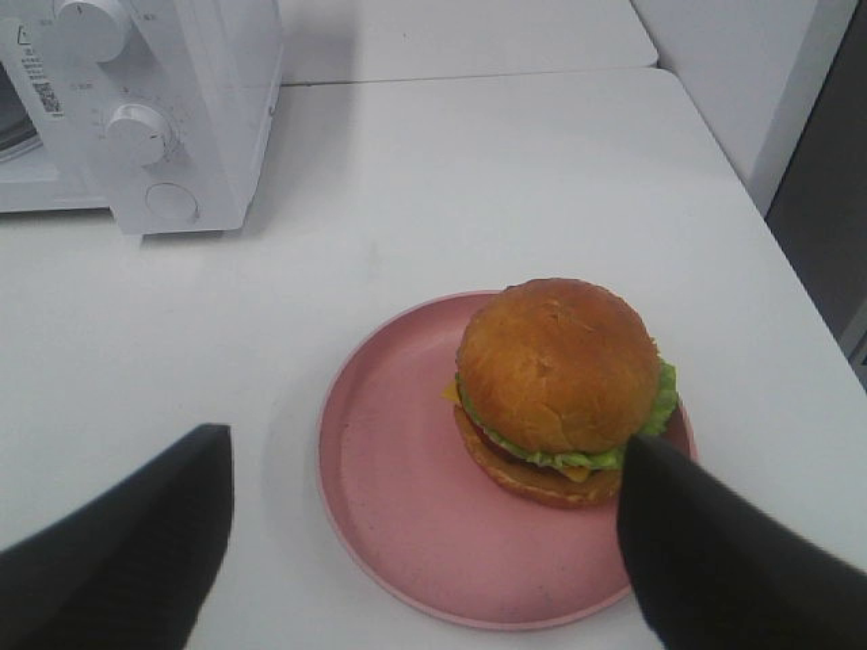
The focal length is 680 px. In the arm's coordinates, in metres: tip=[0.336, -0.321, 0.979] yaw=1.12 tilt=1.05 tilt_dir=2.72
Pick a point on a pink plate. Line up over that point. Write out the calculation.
Pink plate: at (477, 555)
Where the gripper would land: below the image
Offset right in the image ≈ 0.019 m
Offset up in the image ≈ 0.062 m
Image right, in the arm's axes = (cos(yaw), sin(yaw)) = (cos(1.12), sin(1.12)) = (0.436, 0.900)
Image up, in the arm's axes = (-sin(yaw), cos(yaw)) = (-0.900, 0.436)
Move = offset right × image right + offset up × image up = 0.019 × (0.436, 0.900) + 0.062 × (-0.900, 0.436) = (-0.048, 0.044) m
Target = tip + move = (0.336, -0.321) + (-0.048, 0.044) = (0.288, -0.277) m
Length of the move = √((-0.048)² + 0.044²) = 0.065 m
Lined up to begin with (within 0.02 m)? 0.065 ≥ 0.02, so no
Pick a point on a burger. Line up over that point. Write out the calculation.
Burger: at (561, 378)
Where the gripper would land: below the image
Offset right in the image ≈ 0.056 m
Offset up in the image ≈ 0.112 m
Image right, in the arm's axes = (cos(yaw), sin(yaw)) = (cos(1.12), sin(1.12)) = (0.436, 0.900)
Image up, in the arm's axes = (-sin(yaw), cos(yaw)) = (-0.900, 0.436)
Move = offset right × image right + offset up × image up = 0.056 × (0.436, 0.900) + 0.112 × (-0.900, 0.436) = (-0.076, 0.099) m
Target = tip + move = (0.336, -0.321) + (-0.076, 0.099) = (0.260, -0.222) m
Length of the move = √((-0.076)² + 0.099²) = 0.125 m
Lined up to begin with (within 0.02 m)? 0.125 ≥ 0.02, so no
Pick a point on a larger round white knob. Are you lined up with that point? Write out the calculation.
Larger round white knob: at (95, 27)
Where the gripper would land: below the image
Offset right in the image ≈ -0.193 m
Offset up in the image ≈ 0.316 m
Image right, in the arm's axes = (cos(yaw), sin(yaw)) = (cos(1.12), sin(1.12)) = (0.436, 0.900)
Image up, in the arm's axes = (-sin(yaw), cos(yaw)) = (-0.900, 0.436)
Move = offset right × image right + offset up × image up = -0.193 × (0.436, 0.900) + 0.316 × (-0.900, 0.436) = (-0.369, -0.036) m
Target = tip + move = (0.336, -0.321) + (-0.369, -0.036) = (-0.033, -0.357) m
Length of the move = √((-0.369)² + (-0.036)²) = 0.371 m
Lined up (within 0.02 m)? 0.371 ≥ 0.02, so no
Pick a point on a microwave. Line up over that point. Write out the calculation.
Microwave: at (137, 102)
Where the gripper would land: below the image
Offset right in the image ≈ -0.191 m
Offset up in the image ≈ 0.326 m
Image right, in the arm's axes = (cos(yaw), sin(yaw)) = (cos(1.12), sin(1.12)) = (0.436, 0.900)
Image up, in the arm's axes = (-sin(yaw), cos(yaw)) = (-0.900, 0.436)
Move = offset right × image right + offset up × image up = -0.191 × (0.436, 0.900) + 0.326 × (-0.900, 0.436) = (-0.377, -0.030) m
Target = tip + move = (0.336, -0.321) + (-0.377, -0.030) = (-0.041, -0.351) m
Length of the move = √((-0.377)² + (-0.030)²) = 0.378 m
Lined up to begin with (within 0.02 m)? 0.378 ≥ 0.02, so no
